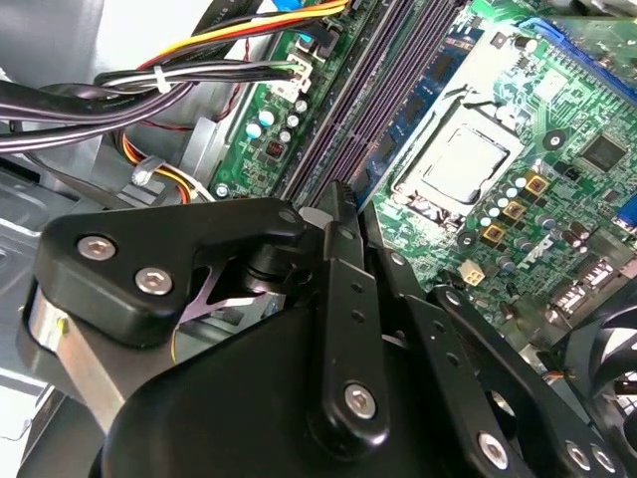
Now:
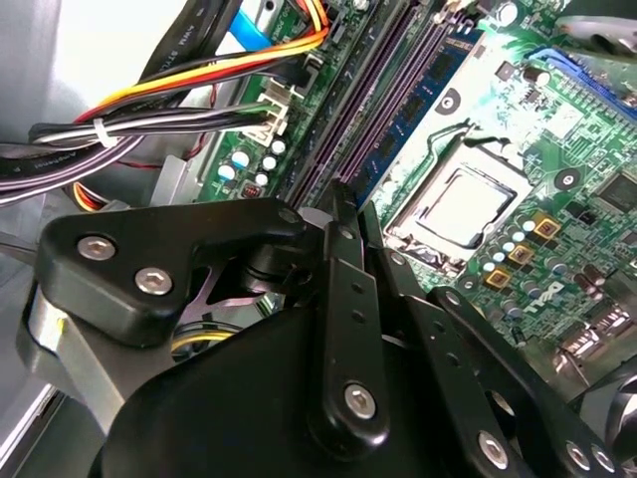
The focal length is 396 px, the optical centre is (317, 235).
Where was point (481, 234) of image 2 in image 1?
[478, 191]
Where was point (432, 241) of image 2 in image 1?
[434, 197]
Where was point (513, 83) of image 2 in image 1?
[505, 51]
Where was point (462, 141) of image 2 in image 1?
[461, 104]
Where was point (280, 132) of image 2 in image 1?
[304, 91]
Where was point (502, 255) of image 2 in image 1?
[497, 210]
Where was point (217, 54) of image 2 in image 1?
[258, 12]
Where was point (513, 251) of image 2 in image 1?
[506, 207]
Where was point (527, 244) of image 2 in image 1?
[519, 201]
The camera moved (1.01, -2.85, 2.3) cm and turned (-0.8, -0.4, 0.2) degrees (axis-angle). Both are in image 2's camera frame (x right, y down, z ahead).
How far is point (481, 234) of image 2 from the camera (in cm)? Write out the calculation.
In image 1: (478, 191)
Lens distortion: small
Corrected for the turn = (478, 191) rotated by (0.8, 0.4, -0.2) degrees = (481, 185)
Disparity in y = 185 - 234 = -49 px
Pixels from centre = 185 - 235 = -50 px
Depth = (focal length * move down - pixels from centre * move ahead) / disparity = (396 * (-2.85) - (-50) * 2.3) / (-49) = (-1128.6 - (-115)) / (-49) = -1013.6 / (-49) = 20.7 cm
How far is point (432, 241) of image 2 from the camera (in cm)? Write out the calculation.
In image 1: (434, 197)
Lens distortion: small
Corrected for the turn = (434, 197) rotated by (0.8, 0.4, -0.2) degrees = (437, 191)
Disparity in y = 191 - 241 = -50 px
Pixels from centre = 191 - 235 = -44 px
Depth = (focal length * move down - pixels from centre * move ahead) / disparity = (396 * (-2.85) - (-44) * 2.3) / (-50) = (-1128.6 - (-101.2)) / (-50) = -1027.4 / (-50) = 20.5 cm
